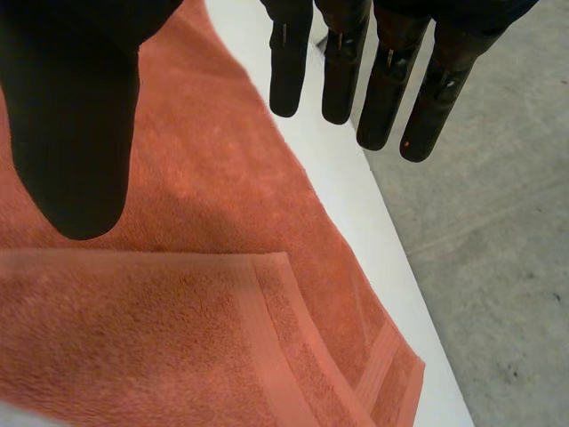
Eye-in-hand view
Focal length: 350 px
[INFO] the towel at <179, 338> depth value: 7.8 inches
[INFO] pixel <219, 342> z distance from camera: 8.5 inches
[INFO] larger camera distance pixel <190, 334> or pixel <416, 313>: pixel <416, 313>
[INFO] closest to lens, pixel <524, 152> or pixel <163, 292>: pixel <163, 292>
